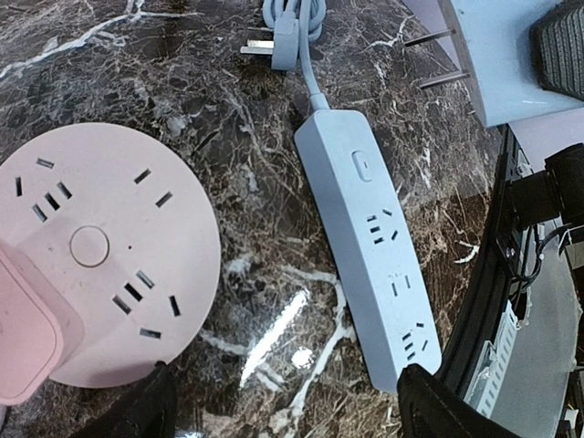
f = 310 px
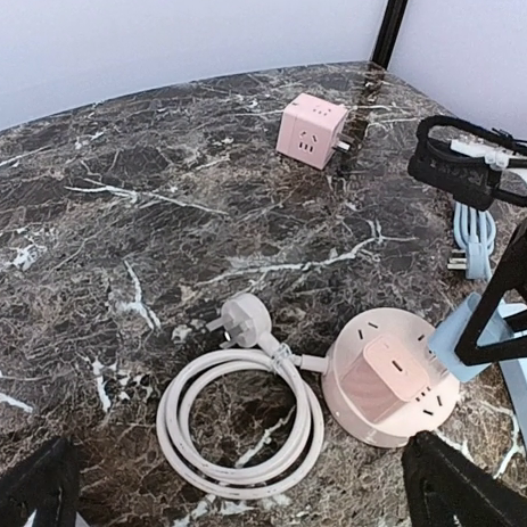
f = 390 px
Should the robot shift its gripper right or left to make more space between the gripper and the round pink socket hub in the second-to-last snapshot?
Right
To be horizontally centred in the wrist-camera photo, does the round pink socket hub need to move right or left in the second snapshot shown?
Left
